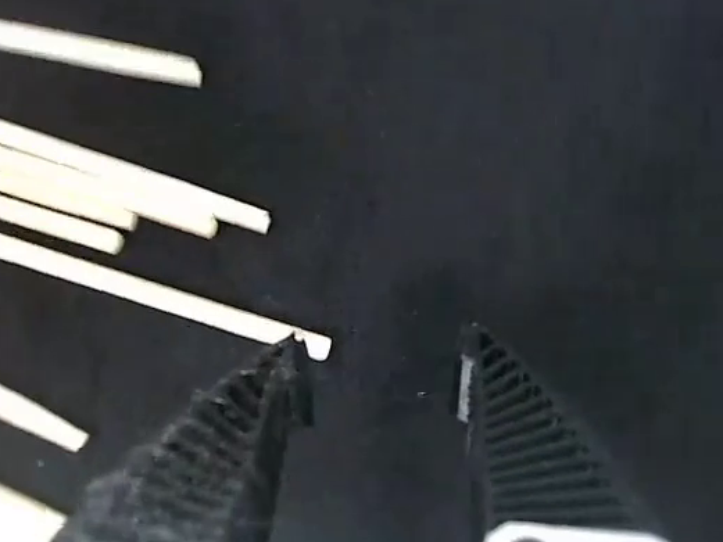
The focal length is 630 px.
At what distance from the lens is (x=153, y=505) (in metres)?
0.086

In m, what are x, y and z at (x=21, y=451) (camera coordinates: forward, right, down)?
(0.158, -0.085, 0.045)

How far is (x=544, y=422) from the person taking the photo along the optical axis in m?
0.105

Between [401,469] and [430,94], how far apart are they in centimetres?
10.2

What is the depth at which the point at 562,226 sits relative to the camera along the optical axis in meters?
0.176

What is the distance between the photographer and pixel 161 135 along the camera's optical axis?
16.6cm

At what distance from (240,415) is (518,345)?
93 millimetres

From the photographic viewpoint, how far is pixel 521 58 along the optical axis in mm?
177

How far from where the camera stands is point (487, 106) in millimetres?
175

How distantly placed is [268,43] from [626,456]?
5.87 inches

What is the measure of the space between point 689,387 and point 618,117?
3.08 inches

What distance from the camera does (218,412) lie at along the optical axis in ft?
0.344

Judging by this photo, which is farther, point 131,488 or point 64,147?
point 64,147

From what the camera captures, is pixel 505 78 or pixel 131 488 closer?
pixel 131 488

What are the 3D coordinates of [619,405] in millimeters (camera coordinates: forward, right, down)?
(175, 71, 37)

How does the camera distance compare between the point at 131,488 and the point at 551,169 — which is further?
the point at 551,169

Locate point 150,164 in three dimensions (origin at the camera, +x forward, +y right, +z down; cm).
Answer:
(16.5, -5.5, -2.8)

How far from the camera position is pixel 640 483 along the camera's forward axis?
17.4 centimetres

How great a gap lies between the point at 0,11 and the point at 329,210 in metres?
0.099

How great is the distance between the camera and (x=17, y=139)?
160 mm

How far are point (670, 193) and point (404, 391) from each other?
9.4 cm
